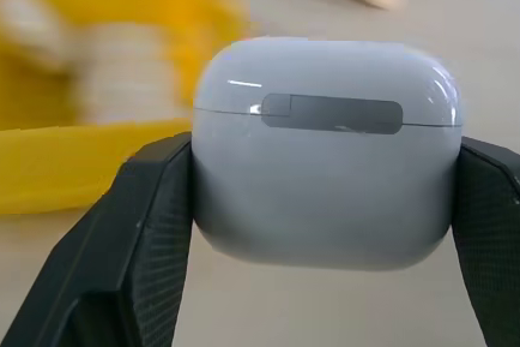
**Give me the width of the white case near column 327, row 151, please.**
4.9 centimetres

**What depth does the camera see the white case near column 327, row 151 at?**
8.6 centimetres, roughly.

